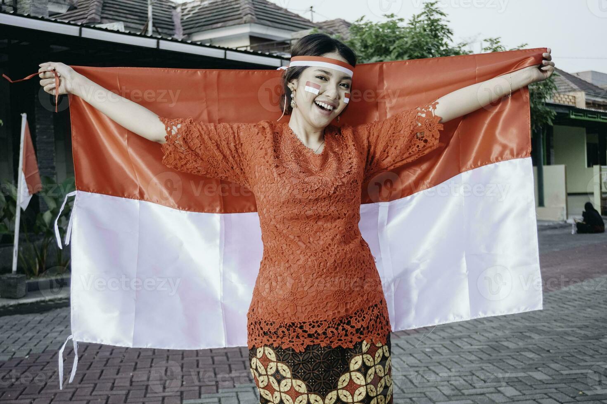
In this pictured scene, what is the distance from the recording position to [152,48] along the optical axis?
30.1 feet

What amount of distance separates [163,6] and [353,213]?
20566mm

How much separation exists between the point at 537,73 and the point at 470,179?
0.69 meters

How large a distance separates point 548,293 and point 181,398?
618cm

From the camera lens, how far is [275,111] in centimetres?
310

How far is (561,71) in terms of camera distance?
31.2 m

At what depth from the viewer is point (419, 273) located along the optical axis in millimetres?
3131

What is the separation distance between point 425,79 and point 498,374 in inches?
115

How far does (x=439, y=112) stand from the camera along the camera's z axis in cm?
265

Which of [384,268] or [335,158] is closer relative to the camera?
[335,158]

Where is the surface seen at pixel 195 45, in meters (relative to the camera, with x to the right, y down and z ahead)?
(-1.87, -2.72, 9.45)

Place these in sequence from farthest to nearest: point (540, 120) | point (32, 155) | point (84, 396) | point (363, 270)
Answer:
point (540, 120) > point (32, 155) > point (84, 396) > point (363, 270)

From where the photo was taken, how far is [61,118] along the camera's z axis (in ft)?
37.1

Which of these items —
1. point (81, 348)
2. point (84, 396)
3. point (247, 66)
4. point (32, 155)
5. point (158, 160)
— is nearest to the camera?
point (158, 160)

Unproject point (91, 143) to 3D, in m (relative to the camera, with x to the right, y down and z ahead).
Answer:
(-1.15, -0.32, 2.96)

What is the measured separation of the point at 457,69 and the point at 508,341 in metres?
3.72

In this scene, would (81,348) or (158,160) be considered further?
(81,348)

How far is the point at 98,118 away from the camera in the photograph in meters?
2.92

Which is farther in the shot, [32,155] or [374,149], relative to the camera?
[32,155]

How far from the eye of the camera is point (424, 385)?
454 centimetres

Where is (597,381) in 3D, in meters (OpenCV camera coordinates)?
(2.44, 1.49, 4.51)

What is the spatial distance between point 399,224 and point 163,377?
2795 millimetres

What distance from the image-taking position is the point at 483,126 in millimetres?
3141
